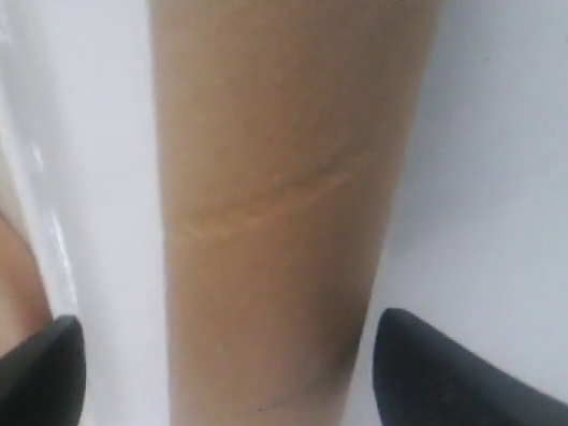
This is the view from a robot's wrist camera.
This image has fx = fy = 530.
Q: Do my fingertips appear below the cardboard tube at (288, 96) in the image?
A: Yes.
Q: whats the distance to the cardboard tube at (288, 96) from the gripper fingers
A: The gap is 0.065 metres.
